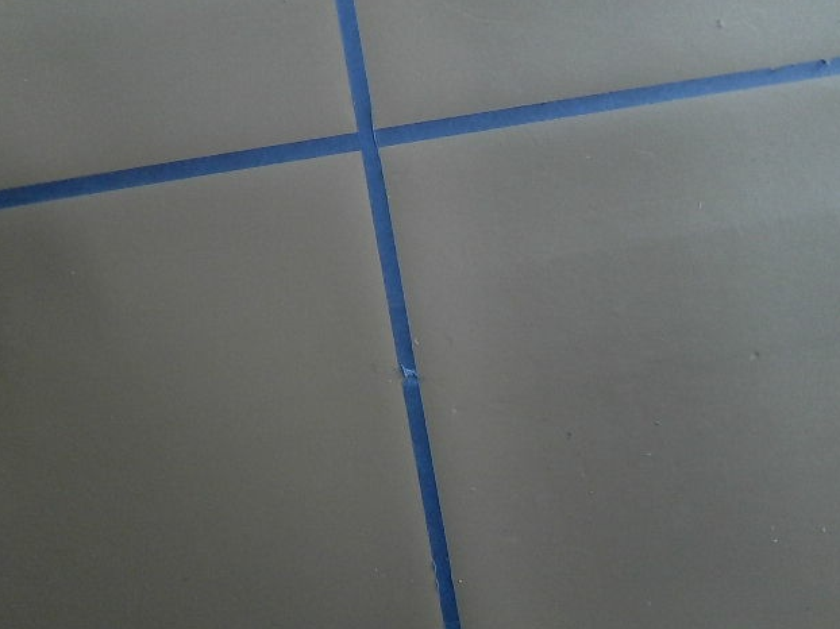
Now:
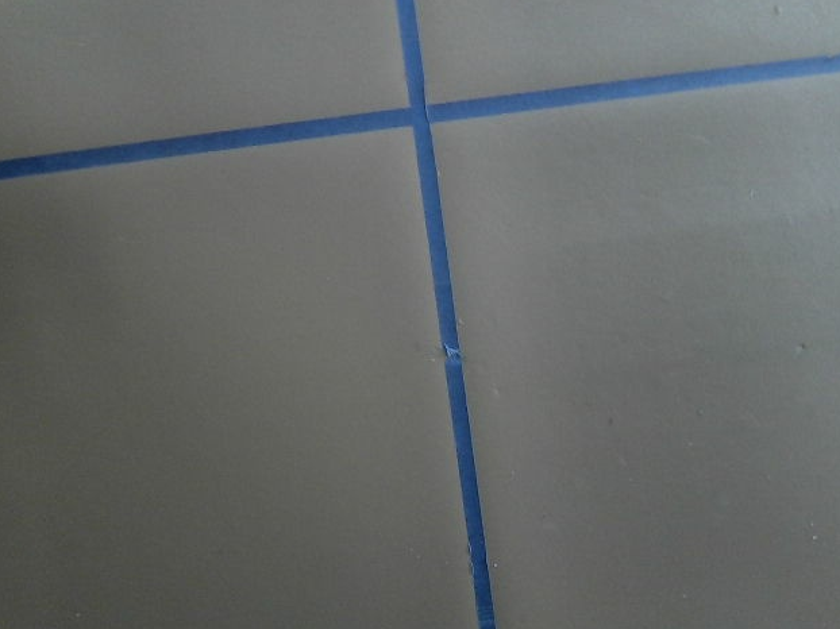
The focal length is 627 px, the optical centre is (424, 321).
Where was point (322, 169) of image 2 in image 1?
[272, 196]
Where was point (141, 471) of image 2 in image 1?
[104, 501]
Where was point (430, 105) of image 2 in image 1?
[377, 130]
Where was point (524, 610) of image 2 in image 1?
[490, 624]
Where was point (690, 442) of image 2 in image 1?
[648, 452]
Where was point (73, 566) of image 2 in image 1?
[41, 596]
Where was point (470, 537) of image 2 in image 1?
[434, 554]
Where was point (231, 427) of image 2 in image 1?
[192, 454]
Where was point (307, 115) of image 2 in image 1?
[255, 143]
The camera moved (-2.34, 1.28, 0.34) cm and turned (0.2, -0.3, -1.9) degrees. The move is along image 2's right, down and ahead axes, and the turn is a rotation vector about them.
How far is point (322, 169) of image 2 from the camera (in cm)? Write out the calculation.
Same point in image 1: (272, 196)
Lens distortion: small
With the camera's turn undone = (272, 196) rotated by (-0.2, 0.3, 1.9) degrees = (280, 194)
Shift in x = 280 - 322 = -42 px
Pixels from centre = 280 - 424 = -144 px
Depth = (focal length × move right - pixels from centre × move ahead) / shift = (627 × (-2.34) - (-144) × 0.34) / (-42) = (-1467.18 - (-48.96)) / (-42) = -1418.22 / (-42) = 33.8 cm
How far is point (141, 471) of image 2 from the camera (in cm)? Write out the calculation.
Same point in image 1: (104, 501)
Lens distortion: small
With the camera's turn undone = (104, 501) rotated by (-0.2, 0.3, 1.9) degrees = (102, 492)
Shift in x = 102 - 141 = -39 px
Pixels from centre = 102 - 424 = -322 px
Depth = (focal length × move right - pixels from centre × move ahead) / shift = (627 × (-2.34) - (-322) × 0.34) / (-39) = (-1467.18 - (-109.48)) / (-39) = -1357.7 / (-39) = 34.8 cm
